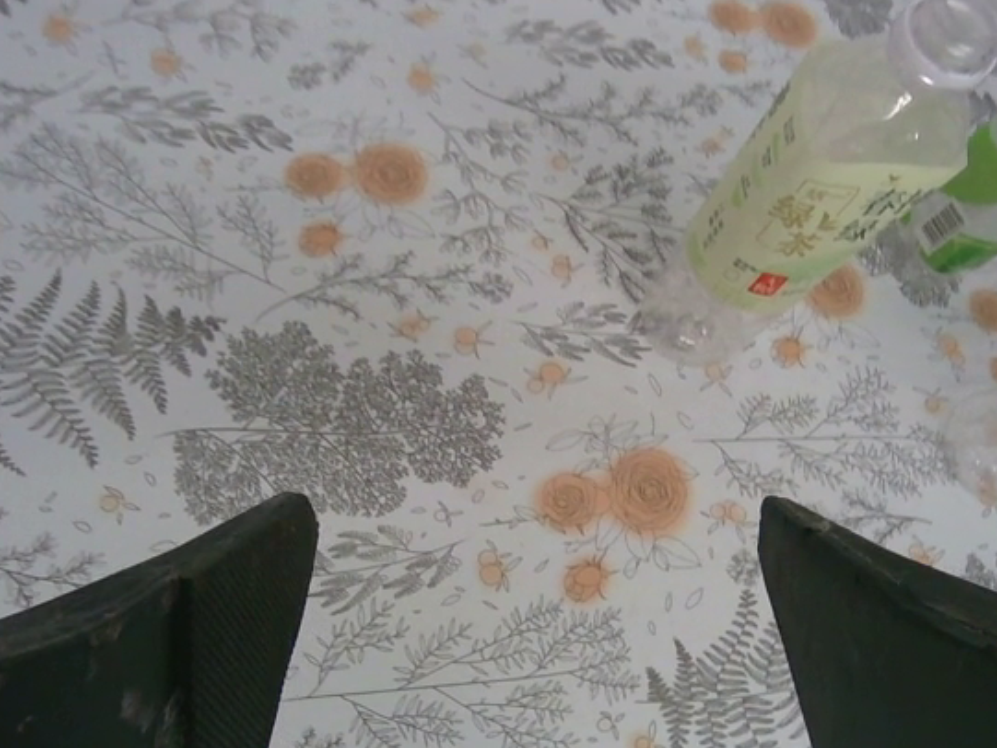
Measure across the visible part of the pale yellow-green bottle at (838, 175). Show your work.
True span ≈ 6.1 cm
Endpoints: (776, 99), (881, 228)
Span in pixels = sqrt((881 - 776)^2 + (228 - 99)^2) = 166 px
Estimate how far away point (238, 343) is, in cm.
35.5
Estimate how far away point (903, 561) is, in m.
0.103
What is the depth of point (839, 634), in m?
0.105
